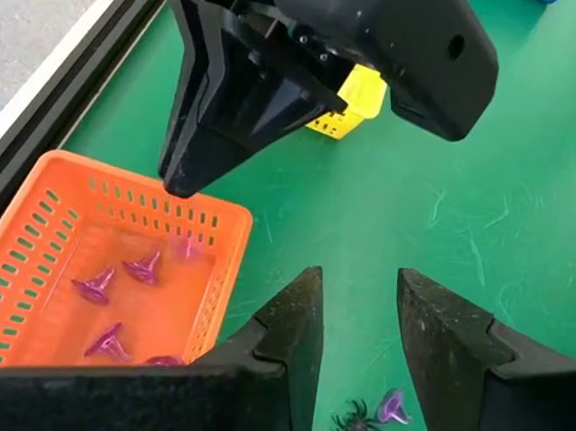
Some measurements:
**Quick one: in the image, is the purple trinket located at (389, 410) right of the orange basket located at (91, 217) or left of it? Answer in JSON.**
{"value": "right"}

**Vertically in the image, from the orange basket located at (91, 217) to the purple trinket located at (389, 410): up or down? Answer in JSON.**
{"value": "down"}

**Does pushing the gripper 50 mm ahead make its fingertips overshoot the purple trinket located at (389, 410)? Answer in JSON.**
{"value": false}

